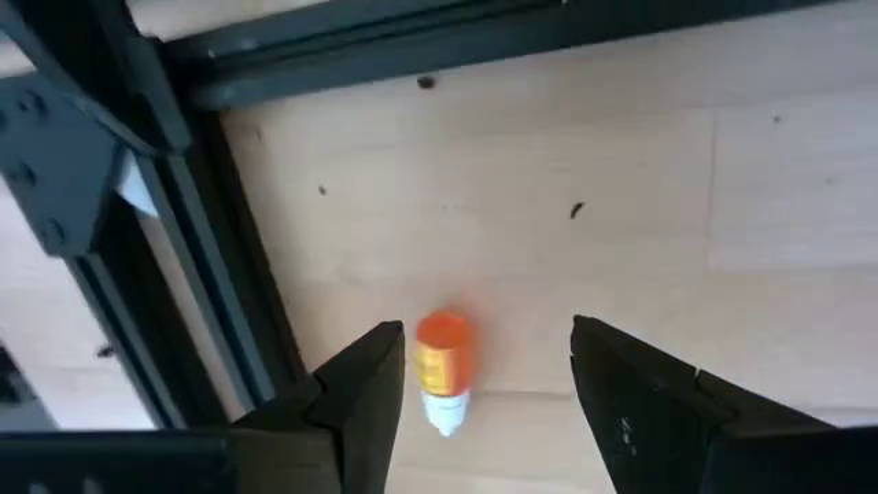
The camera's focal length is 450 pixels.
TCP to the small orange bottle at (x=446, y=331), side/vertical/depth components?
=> left by 0.9 centimetres; down by 2.0 centimetres; forward by 3.3 centimetres
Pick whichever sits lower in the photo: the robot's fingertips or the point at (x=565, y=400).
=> the point at (x=565, y=400)
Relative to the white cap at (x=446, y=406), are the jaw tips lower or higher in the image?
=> higher
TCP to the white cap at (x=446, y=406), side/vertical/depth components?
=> left by 0.9 centimetres; down by 4.8 centimetres; forward by 3.0 centimetres
